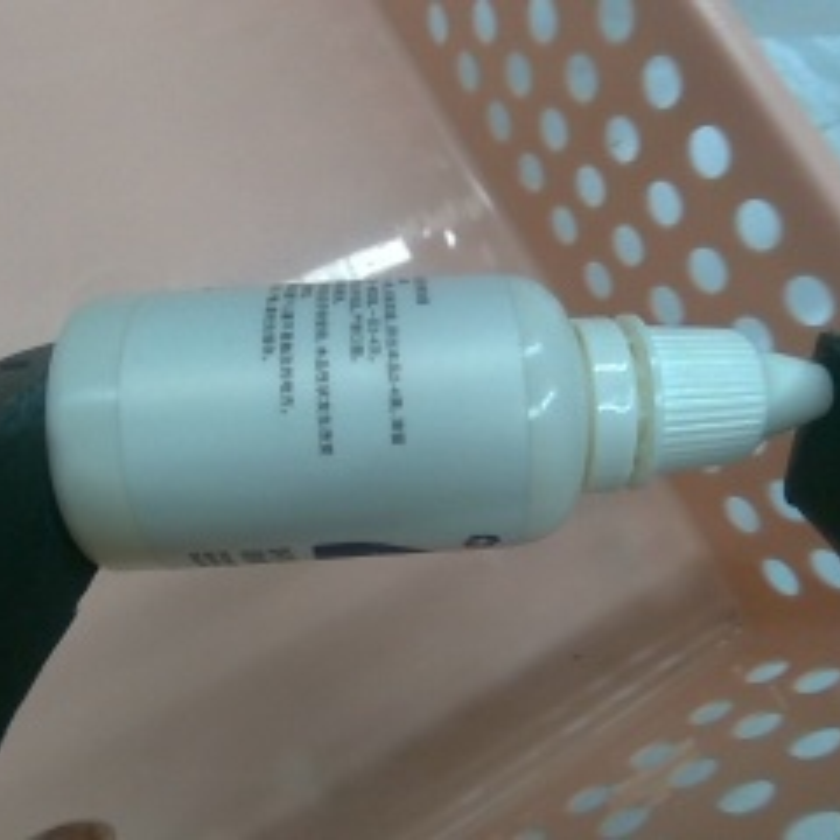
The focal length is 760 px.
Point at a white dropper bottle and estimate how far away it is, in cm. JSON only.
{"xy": [379, 421], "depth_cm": 6.8}
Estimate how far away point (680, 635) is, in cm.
17.3
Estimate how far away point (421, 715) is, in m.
0.162
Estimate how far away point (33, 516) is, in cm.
6.7
